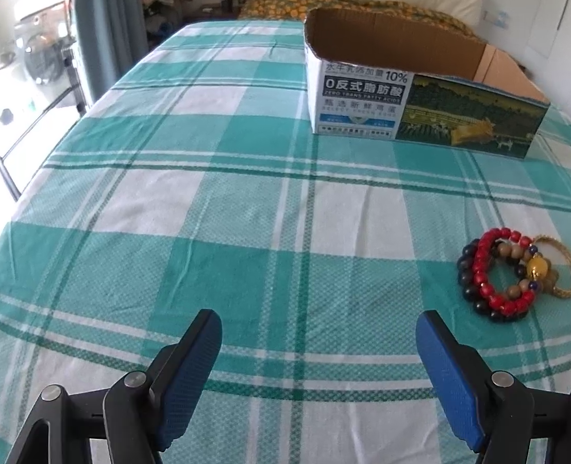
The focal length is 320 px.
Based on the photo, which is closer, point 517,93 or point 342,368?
point 342,368

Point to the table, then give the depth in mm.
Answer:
[196,210], 235 mm

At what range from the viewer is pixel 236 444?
0.437ft

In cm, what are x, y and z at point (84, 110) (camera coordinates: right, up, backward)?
(-126.3, 73.6, -158.0)

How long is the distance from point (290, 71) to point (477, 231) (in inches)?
13.03

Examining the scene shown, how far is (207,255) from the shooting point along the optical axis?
0.208 meters

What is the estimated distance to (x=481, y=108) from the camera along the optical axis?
263mm

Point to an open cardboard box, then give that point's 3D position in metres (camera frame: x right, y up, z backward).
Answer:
(423, 91), at (0.127, 0.133, -0.259)

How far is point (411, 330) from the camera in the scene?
17.6 cm

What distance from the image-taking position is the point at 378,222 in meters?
0.233

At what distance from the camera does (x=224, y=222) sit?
228 mm

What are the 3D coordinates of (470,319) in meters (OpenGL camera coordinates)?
(0.121, -0.059, -0.180)

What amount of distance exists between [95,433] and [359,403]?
13.1 centimetres

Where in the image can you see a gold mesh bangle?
(562,269)

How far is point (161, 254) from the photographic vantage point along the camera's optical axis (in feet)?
0.679

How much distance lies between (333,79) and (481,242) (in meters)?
0.187

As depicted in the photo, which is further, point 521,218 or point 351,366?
point 521,218

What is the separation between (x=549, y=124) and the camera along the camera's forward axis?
15.70 inches

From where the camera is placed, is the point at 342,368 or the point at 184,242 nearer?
the point at 342,368

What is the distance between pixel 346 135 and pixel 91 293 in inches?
10.47
